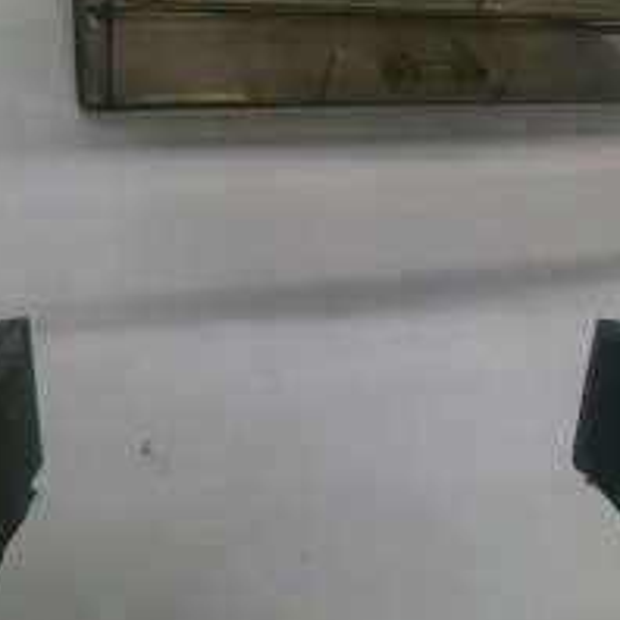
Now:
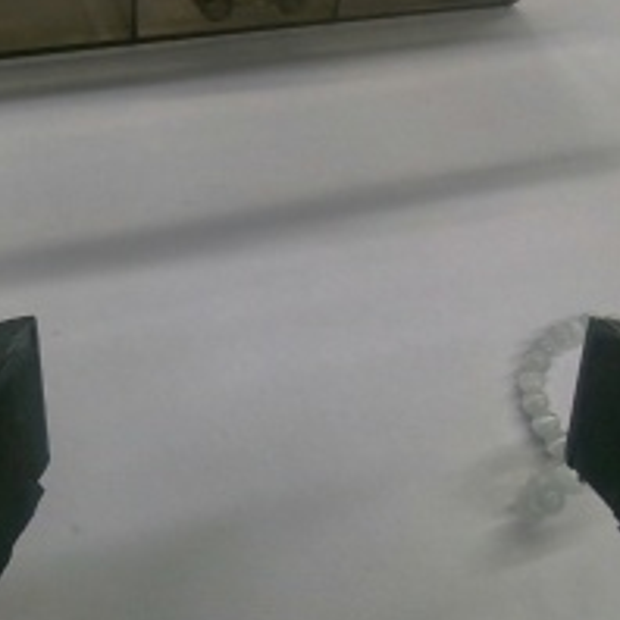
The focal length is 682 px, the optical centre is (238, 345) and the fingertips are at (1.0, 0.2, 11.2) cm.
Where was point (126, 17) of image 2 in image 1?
[318, 82]
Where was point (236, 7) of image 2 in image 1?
[422, 83]
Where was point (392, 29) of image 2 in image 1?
[550, 115]
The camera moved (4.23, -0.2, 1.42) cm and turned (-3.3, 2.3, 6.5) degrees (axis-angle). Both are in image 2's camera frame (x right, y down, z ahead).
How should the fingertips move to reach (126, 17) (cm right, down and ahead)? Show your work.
In image 1: (318, 82)
Lens distortion: small
Without the rotation = (318, 82) rotated by (3.3, -2.3, -6.5) degrees = (259, 31)
Parallax in x = 259 − 126 = 133 px
Pixels from centre = 259 − 238 = 21 px
Depth = (focal length × move right − pixels from centre × move ahead) / parallax = (682 × 4.23 − 21 × 1.42) / 133 = (2884.86 − 29.82) / 133 = 2855.04 / 133 = 21.5 cm
Right of the camera = (x − centre x) × depth / focal length = (126 − 238) × 21.5 / 682 = -3.5 cm
Down from the camera = (y − centre y) × depth / focal length = (17 − 345) × 21.5 / 682 = -10.3 cm
From the fingertips = (right, down, depth) − fingertips = (-3.5, -10.3, 21.5) − (1.0, 0.2, 11.2) = (-4.5, -10.5, 10.3) cm
If I closed now, would that point be between the fingertips? no
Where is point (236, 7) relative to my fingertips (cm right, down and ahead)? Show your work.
In image 1: (422, 83)
Lens distortion: small
Without the rotation = (422, 83) rotated by (3.3, -2.3, -6.5) degrees = (364, 21)
Parallax in x = 364 − 236 = 128 px
Pixels from centre = 364 − 238 = 126 px
Depth = (focal length × move right − pixels from centre × move ahead) / parallax = (682 × 4.23 − 126 × 1.42) / 128 = (2884.86 − 178.92) / 128 = 2705.94 / 128 = 21.1 cm
Right of the camera = (x − centre x) × depth / focal length = (236 − 238) × 21.1 / 682 = -0.1 cm
Down from the camera = (y − centre y) × depth / focal length = (7 − 345) × 21.1 / 682 = -10.5 cm
From the fingertips = (right, down, depth) − fingertips = (-0.1, -10.5, 21.1) − (1.0, 0.2, 11.2) = (-1.1, -10.7, 9.9) cm
If I closed now, would that point be between the fingertips? no
